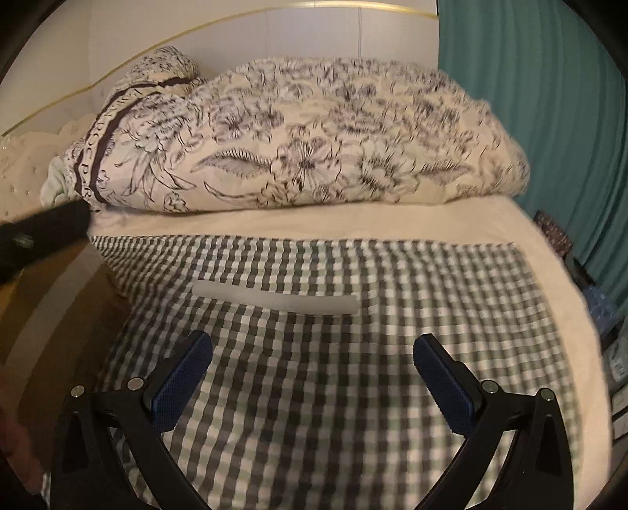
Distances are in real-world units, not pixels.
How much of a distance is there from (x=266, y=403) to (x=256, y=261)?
0.580 feet

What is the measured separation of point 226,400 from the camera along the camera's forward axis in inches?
7.10

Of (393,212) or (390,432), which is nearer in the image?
(390,432)

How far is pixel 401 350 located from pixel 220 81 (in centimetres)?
62.8

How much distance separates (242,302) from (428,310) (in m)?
0.200

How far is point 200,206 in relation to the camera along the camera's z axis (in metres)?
0.379

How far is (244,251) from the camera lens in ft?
1.047

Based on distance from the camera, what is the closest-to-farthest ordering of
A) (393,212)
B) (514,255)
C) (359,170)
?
1. (514,255)
2. (359,170)
3. (393,212)

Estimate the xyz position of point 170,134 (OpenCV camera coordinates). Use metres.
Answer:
(-0.262, -0.238, 0.342)

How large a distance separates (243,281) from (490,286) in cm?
30.5

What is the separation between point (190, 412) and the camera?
0.546 feet

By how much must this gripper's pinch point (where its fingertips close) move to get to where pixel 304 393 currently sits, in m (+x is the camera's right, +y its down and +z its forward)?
(-0.009, 0.074, 0.057)

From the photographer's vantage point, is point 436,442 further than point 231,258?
No

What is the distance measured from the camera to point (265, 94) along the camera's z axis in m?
0.421

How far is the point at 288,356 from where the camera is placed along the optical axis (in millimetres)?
213

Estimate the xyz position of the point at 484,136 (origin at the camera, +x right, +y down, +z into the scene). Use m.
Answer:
(0.352, -0.263, 0.357)

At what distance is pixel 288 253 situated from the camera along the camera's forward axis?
1.021 ft

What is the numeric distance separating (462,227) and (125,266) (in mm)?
549

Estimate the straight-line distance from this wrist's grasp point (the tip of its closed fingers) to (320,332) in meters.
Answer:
0.104

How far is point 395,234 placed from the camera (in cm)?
33.1

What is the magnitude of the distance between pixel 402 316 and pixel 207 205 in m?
0.345

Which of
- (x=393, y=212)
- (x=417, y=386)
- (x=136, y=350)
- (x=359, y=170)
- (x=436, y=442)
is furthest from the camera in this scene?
(x=393, y=212)

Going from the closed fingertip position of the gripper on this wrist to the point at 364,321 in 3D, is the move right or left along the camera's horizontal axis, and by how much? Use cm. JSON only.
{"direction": "right", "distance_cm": 4.8}

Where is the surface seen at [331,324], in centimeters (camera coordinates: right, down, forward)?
(1.7, 6.0, 23.3)

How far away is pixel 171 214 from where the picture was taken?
41.8cm

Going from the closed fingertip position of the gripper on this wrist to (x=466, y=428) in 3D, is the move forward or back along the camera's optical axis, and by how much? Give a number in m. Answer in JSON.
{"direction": "back", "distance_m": 0.075}
